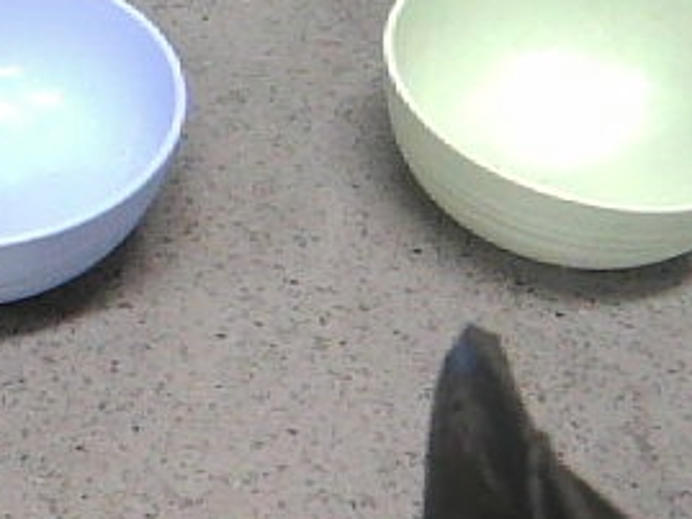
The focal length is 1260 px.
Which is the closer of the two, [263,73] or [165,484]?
[165,484]

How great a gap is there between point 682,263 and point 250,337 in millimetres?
150

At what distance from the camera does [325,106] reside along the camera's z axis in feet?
1.551

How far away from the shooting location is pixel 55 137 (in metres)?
0.418

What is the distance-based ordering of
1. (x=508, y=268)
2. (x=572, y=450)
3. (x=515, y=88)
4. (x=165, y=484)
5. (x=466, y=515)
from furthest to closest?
(x=515, y=88) → (x=508, y=268) → (x=572, y=450) → (x=165, y=484) → (x=466, y=515)

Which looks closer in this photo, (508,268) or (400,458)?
(400,458)

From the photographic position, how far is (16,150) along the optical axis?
416 mm

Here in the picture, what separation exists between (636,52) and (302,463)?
0.678 ft

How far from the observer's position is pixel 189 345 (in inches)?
15.20

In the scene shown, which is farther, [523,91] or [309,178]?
[523,91]

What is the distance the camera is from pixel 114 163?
1.328ft

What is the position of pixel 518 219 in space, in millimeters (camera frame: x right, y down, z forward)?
(51, -12, 388)

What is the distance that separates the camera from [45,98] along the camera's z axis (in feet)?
1.383

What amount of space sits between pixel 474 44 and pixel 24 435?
21.8 cm

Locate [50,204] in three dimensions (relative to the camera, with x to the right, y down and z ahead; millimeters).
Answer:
(-96, -18, 404)

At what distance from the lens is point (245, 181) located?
43.9 centimetres

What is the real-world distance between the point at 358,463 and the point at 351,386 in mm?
27

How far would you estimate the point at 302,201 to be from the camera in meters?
0.436

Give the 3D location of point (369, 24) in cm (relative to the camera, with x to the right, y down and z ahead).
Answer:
(0.9, -9.5, 51.1)

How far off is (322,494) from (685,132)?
19.6cm

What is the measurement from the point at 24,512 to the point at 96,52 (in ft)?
0.514

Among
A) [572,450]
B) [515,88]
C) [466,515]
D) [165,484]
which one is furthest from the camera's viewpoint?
[515,88]

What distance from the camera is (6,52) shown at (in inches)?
16.55
